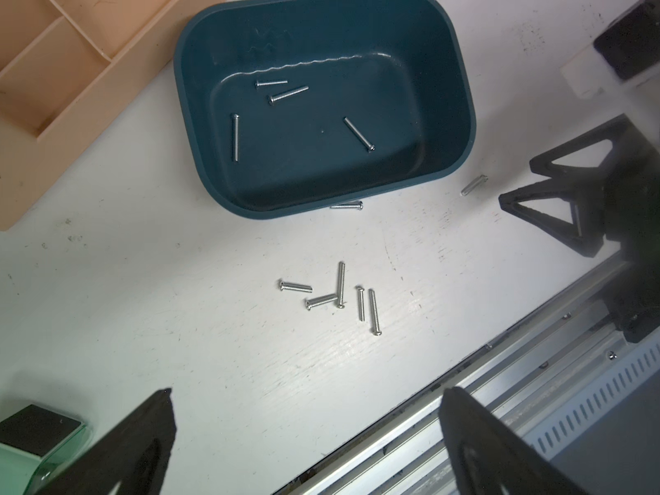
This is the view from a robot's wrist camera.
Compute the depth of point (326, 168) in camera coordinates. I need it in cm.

~29.0 cm

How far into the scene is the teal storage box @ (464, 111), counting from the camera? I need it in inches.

~10.6 in

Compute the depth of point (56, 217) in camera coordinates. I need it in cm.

~23.4 cm

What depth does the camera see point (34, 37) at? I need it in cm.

~20.0 cm

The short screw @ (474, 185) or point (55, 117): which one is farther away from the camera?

the short screw @ (474, 185)

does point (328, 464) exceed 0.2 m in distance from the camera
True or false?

true

